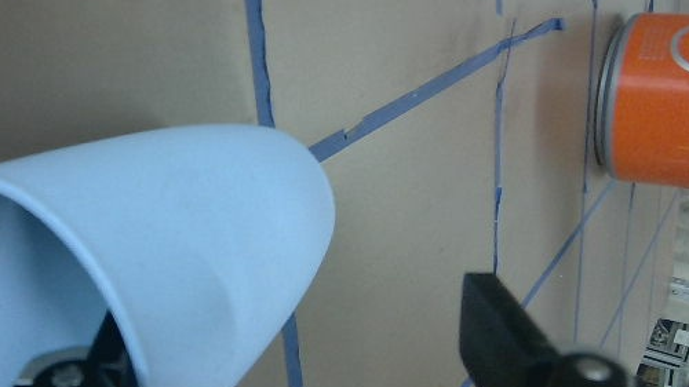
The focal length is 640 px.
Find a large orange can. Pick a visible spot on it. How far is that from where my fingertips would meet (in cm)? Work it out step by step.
Where the fingertips would meet: pixel (311, 297), depth ≈ 15.9 cm
Large orange can: pixel (644, 132), depth ≈ 62.7 cm
Ahead = object depth − fingertip depth = 62.7 − 15.9 = 46.8 cm
Right of the fingertips ≈ 35.9 cm
Down from the fingertips ≈ -4.7 cm
Straight-line distance = √(ahead² + right² + down²) = √(46.8² + 35.9² + (-4.7)²) = 59.2 cm
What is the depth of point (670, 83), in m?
0.605
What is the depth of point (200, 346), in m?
0.134
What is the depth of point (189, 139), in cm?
16.8
